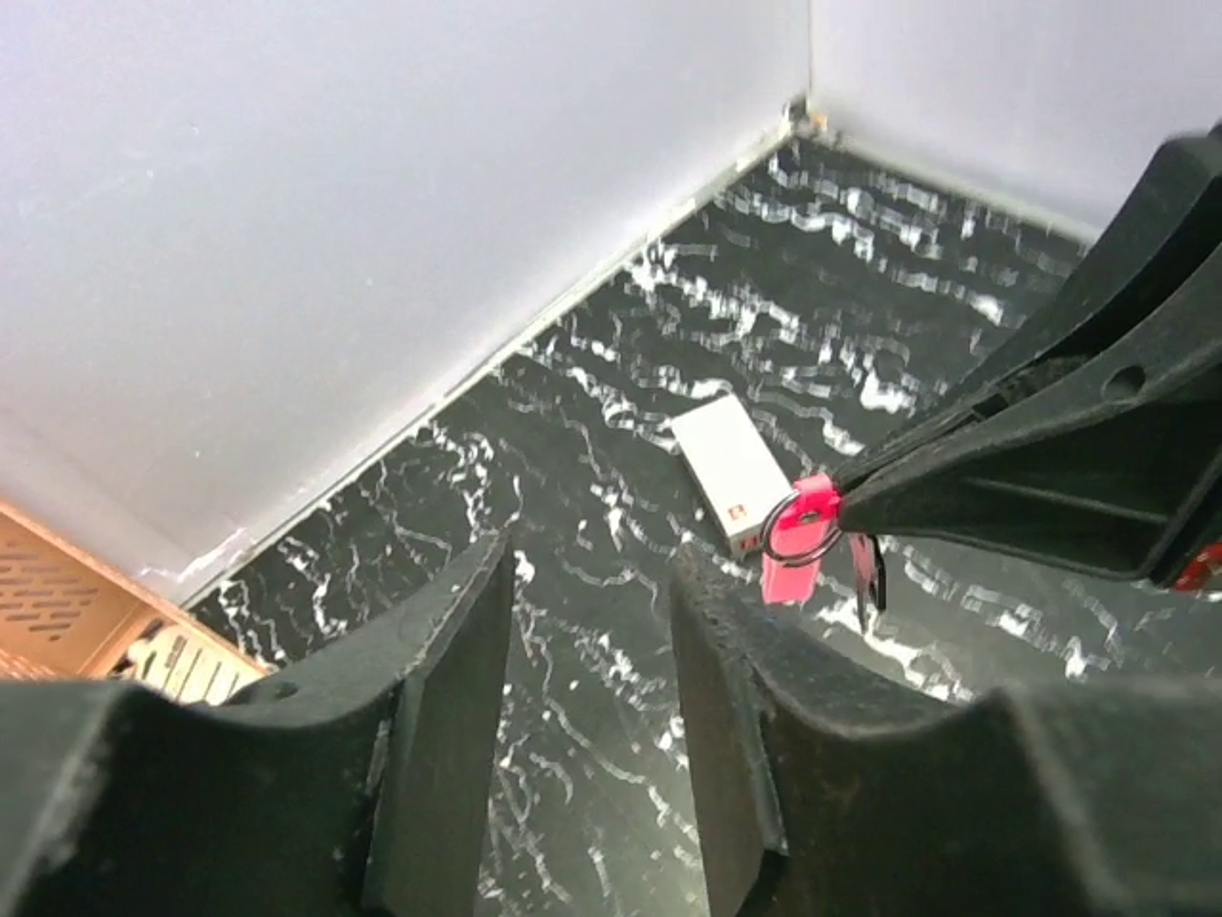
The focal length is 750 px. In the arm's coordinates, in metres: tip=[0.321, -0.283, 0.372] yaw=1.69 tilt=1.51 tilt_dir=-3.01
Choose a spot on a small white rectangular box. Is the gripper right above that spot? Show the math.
Small white rectangular box: at (739, 478)
Where the gripper would land: (720, 856)
Offset right in the picture ≈ 0.036 m
Offset up in the picture ≈ 0.234 m
Picture right, in the arm's axes = (cos(yaw), sin(yaw)) = (cos(1.69), sin(1.69)) = (-0.119, 0.993)
Picture up, in the arm's axes = (-sin(yaw), cos(yaw)) = (-0.993, -0.119)
Move = offset right × picture right + offset up × picture up = 0.036 × (-0.119, 0.993) + 0.234 × (-0.993, -0.119) = (-0.237, 0.008) m
Target = tip + move = (0.321, -0.283) + (-0.237, 0.008) = (0.084, -0.275) m
Length of the move = √((-0.237)² + 0.008²) = 0.237 m
Lined up (within 0.02 m)? 0.237 ≥ 0.02, so no
